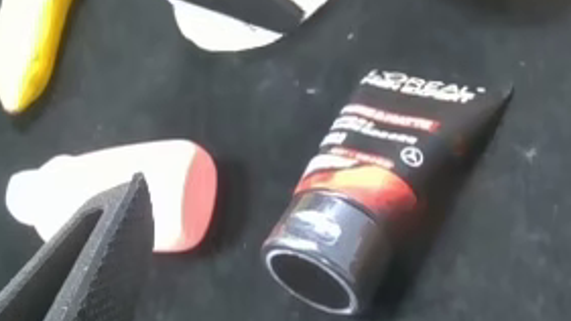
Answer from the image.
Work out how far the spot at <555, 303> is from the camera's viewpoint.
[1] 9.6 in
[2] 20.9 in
1
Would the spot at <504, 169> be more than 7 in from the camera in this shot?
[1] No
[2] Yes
2
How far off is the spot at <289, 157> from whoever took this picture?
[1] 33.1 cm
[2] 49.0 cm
1
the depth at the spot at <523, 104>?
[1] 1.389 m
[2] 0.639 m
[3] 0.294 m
3
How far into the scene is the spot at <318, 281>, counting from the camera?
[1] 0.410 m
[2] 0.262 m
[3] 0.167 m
2
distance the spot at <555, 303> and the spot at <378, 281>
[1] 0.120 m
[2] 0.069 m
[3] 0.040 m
2
